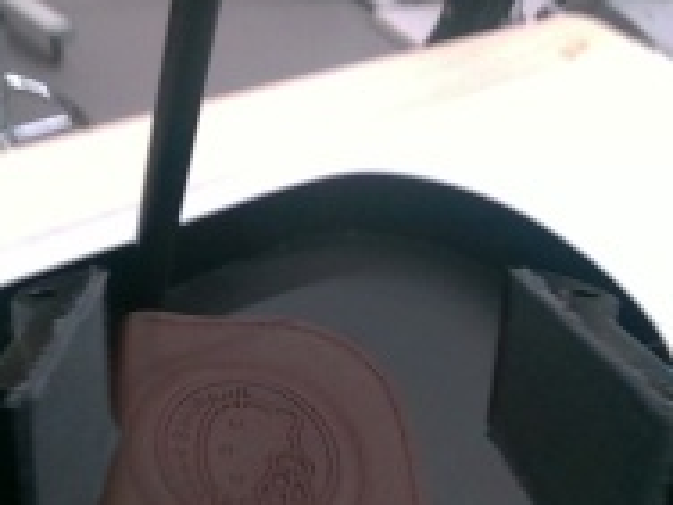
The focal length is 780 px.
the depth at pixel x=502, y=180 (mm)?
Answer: 392 millimetres
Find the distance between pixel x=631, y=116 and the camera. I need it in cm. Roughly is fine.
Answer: 49 centimetres
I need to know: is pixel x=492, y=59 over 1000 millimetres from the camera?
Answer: No
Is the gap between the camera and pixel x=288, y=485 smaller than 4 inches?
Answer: No
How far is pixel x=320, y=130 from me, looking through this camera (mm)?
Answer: 385 millimetres
